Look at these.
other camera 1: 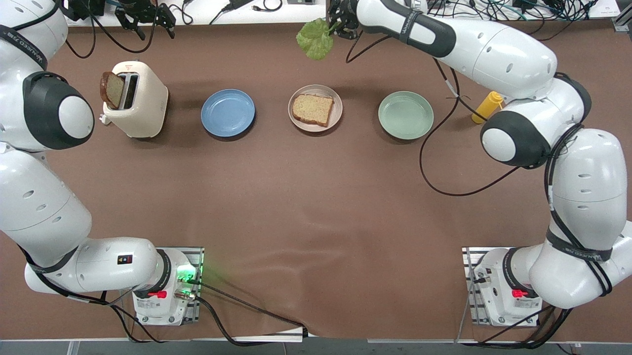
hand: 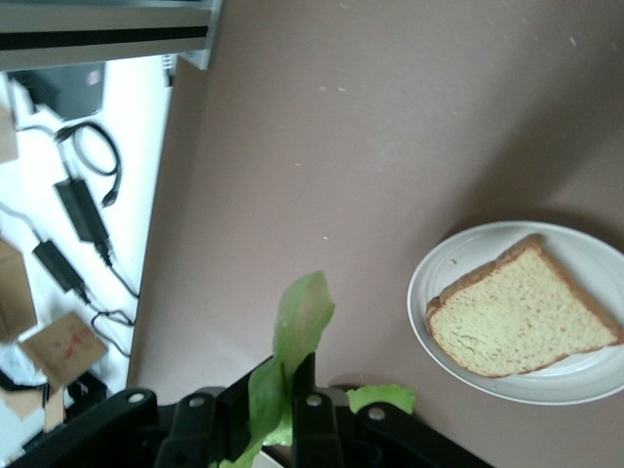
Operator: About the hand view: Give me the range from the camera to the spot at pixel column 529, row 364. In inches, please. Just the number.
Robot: 13.8
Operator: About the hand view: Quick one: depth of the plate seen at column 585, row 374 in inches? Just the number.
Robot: 13.3
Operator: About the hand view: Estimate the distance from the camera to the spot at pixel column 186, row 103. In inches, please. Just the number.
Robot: 17.0
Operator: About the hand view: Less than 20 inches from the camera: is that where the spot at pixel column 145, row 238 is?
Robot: Nope
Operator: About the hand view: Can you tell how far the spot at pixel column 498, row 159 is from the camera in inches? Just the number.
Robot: 12.1
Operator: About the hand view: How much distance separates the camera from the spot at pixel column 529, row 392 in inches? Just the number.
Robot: 14.7
